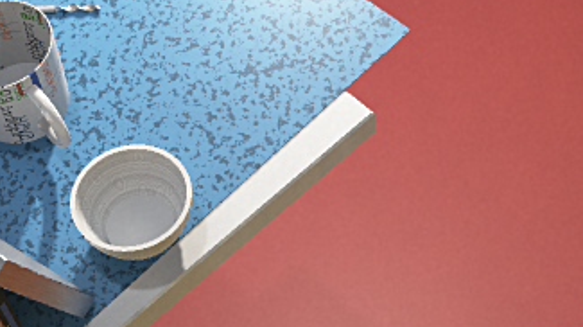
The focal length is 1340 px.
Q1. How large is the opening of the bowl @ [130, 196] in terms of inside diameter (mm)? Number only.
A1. 79

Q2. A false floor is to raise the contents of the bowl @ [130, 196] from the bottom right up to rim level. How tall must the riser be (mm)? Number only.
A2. 39

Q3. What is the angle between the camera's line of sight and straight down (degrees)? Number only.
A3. 32

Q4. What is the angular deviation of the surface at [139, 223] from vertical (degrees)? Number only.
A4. 90

